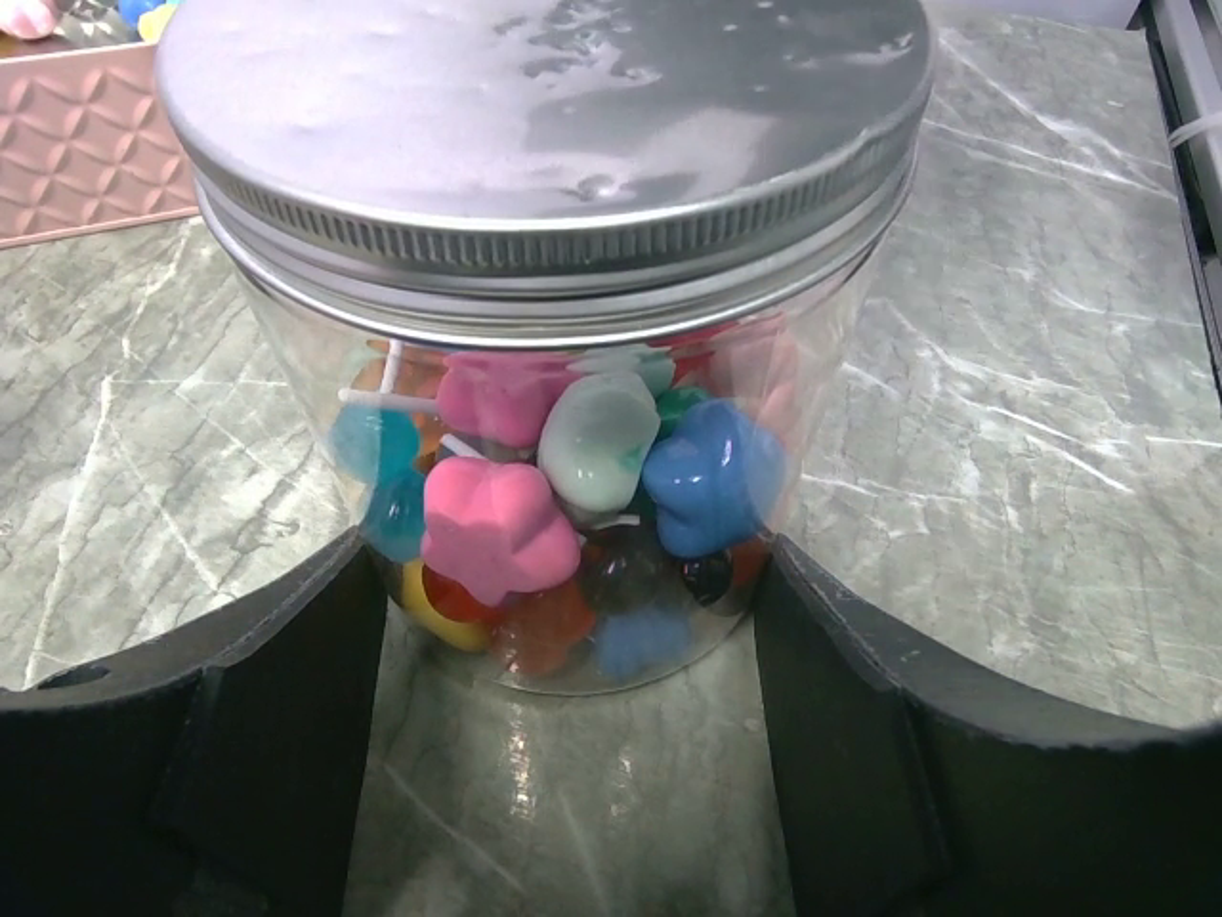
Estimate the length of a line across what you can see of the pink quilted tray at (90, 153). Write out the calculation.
Real span: about 5.2 cm
Opposite edges: (69, 49), (99, 230)
Span in the image = sqrt((99 - 69)^2 + (230 - 49)^2) = 183 px
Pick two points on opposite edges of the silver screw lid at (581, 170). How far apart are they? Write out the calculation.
Real span: about 6.8 cm
Opposite edges: (197, 170), (909, 170)
Span in the image = 909 - 197 = 712 px
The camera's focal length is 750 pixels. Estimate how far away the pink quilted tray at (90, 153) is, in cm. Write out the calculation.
Distance from the camera = focal length * real span / span in the image = 750 * 5.2 / 183 = 21.3 cm
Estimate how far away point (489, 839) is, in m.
0.12
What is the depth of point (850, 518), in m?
0.16
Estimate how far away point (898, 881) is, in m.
0.08
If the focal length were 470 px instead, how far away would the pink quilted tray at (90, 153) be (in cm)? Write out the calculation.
Distance from the camera = focal length * real span / span in the image = 470 * 5.2 / 183 = 13.4 cm
